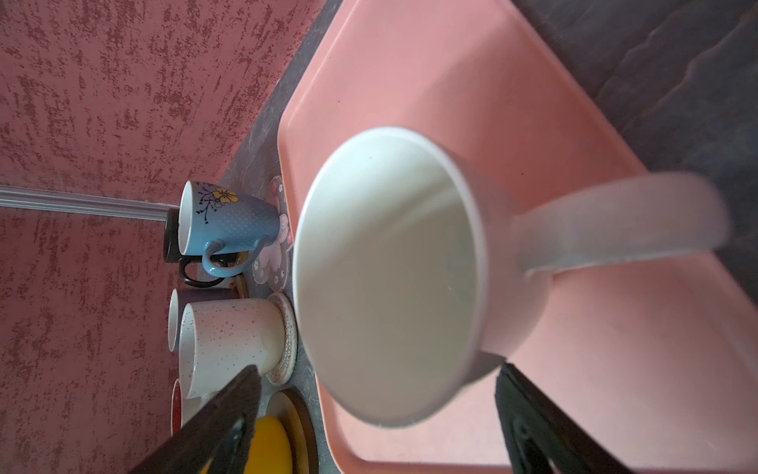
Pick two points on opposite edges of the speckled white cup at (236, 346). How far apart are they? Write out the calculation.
True size: about 12.3 cm
Edges: (179, 351), (284, 343)
Apparent size = sqrt((284 - 179)^2 + (351 - 343)^2) = 105 px
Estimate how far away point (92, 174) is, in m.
0.593
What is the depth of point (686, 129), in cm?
10.5
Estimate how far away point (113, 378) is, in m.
0.619
